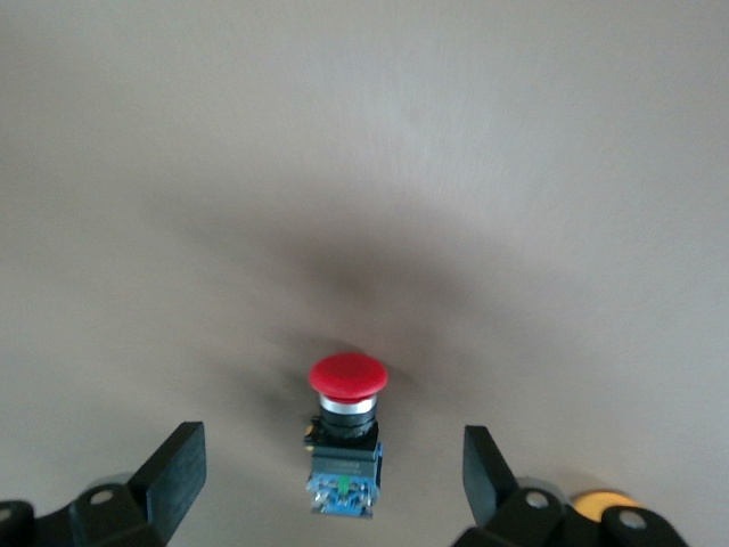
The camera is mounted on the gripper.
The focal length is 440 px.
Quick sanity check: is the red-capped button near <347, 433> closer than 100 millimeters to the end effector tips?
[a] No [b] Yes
b
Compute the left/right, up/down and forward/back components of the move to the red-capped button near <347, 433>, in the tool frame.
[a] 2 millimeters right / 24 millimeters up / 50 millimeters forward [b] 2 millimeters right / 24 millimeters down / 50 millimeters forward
b
